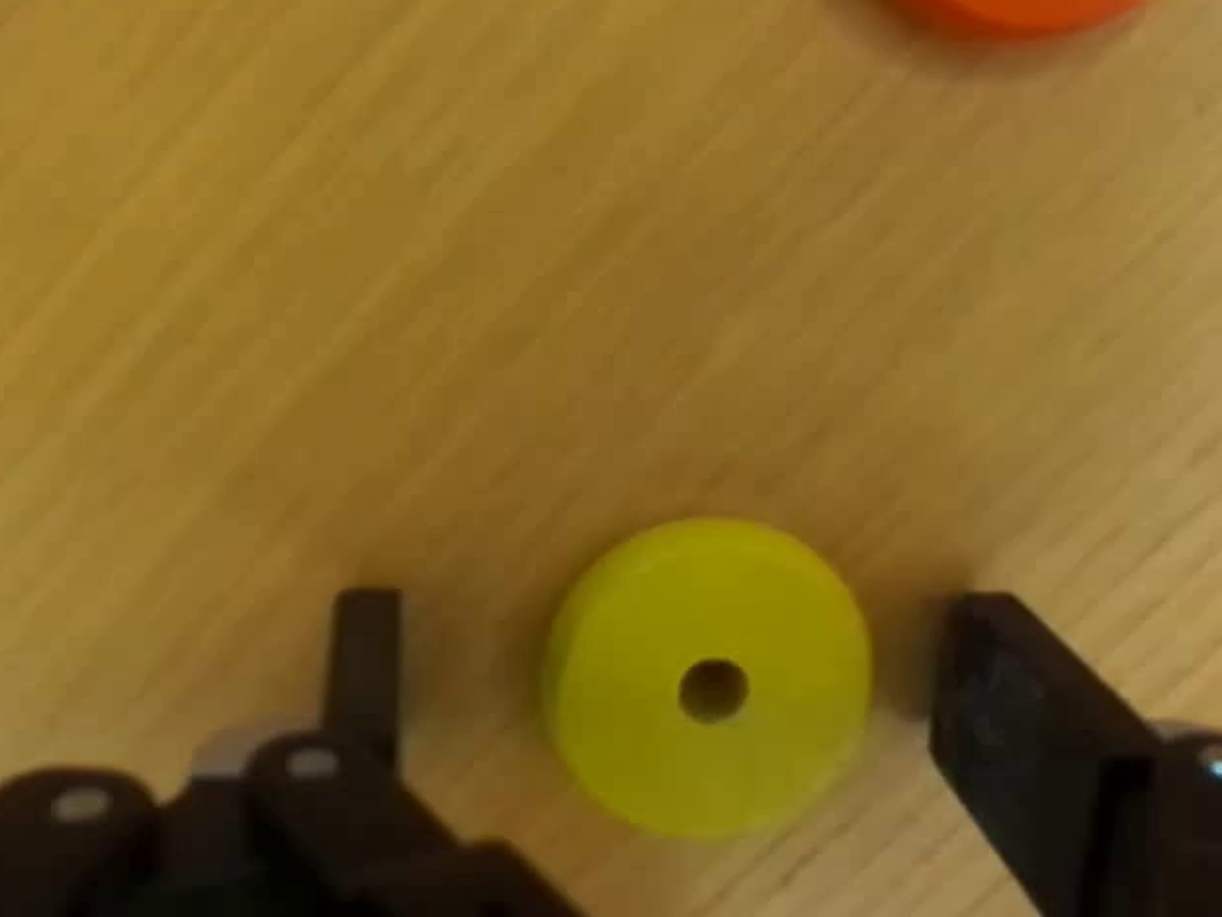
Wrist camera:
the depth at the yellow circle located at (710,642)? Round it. 6 inches
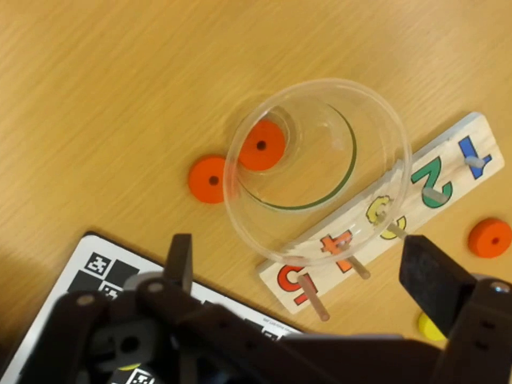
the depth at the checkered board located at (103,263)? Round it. 12 inches
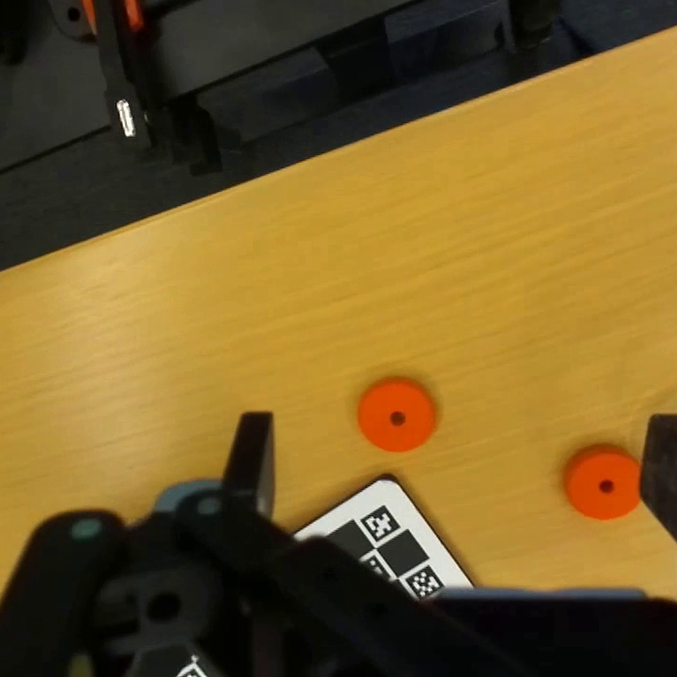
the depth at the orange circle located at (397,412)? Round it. 13 inches
